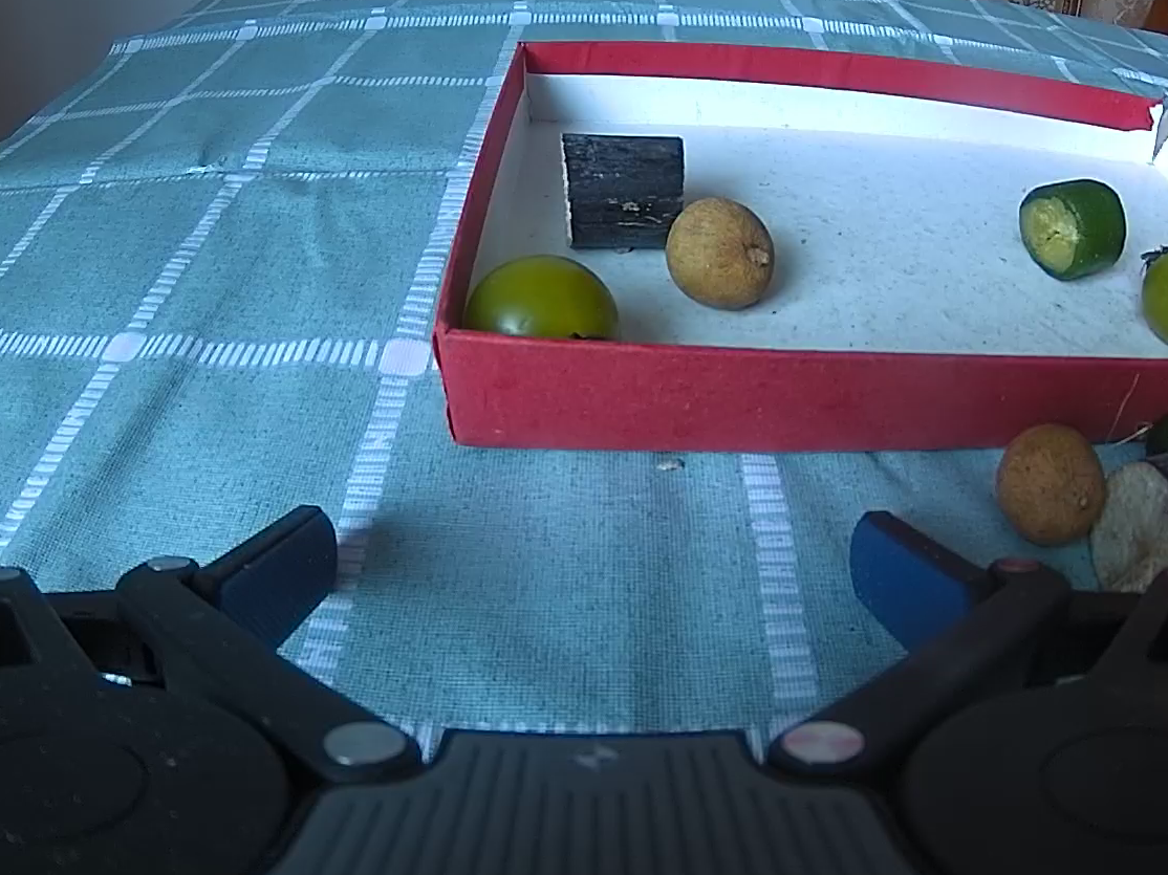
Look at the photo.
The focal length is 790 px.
Q: Relative to the small brown fruit seen at [719, 254], is the green fruit seen at [533, 297] on the left or the right in the image?
A: Left.
Q: I need to know whether the small brown fruit seen at [719, 254] is narrow enough for fingers that open to 6 cm. Is it? (Y/N)
A: Y.
